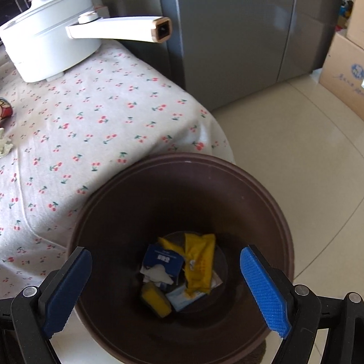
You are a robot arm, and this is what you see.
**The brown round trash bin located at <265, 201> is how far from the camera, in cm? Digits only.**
21.9

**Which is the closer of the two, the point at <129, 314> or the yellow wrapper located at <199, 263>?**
point at <129, 314>

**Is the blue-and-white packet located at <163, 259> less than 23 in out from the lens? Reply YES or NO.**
YES.

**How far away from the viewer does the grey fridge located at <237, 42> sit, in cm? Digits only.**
41.6

